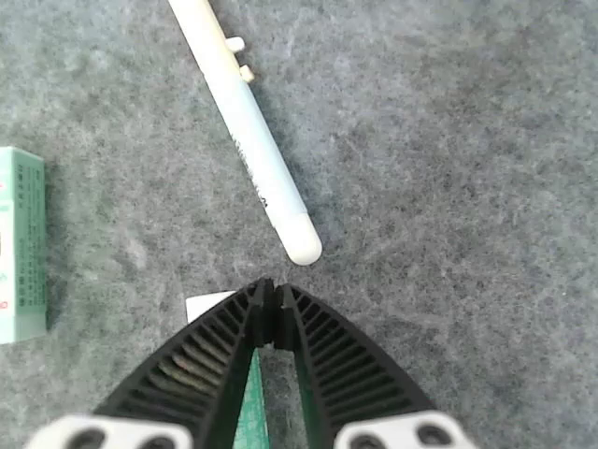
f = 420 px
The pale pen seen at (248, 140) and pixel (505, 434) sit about 5 in from each other.
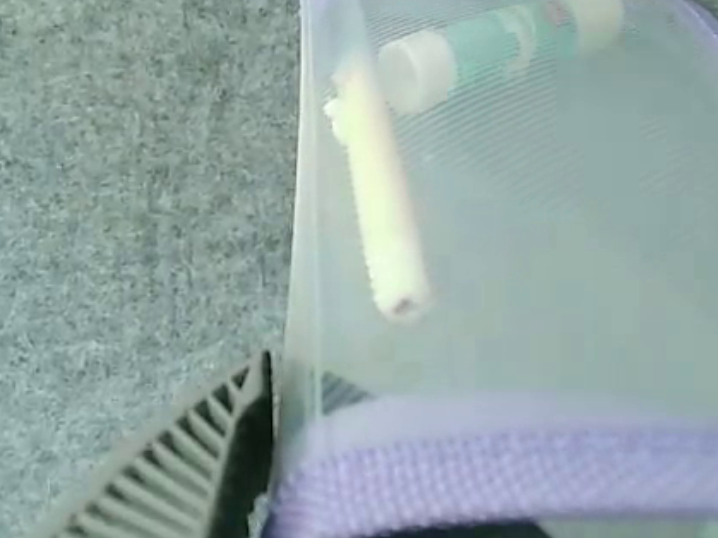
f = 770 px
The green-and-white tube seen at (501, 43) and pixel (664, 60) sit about 2 in from each other.
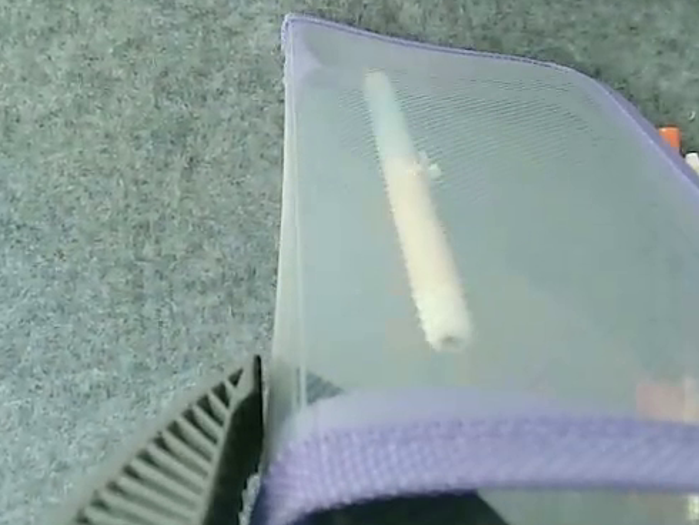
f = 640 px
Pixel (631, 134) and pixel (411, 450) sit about 8 in from each other.
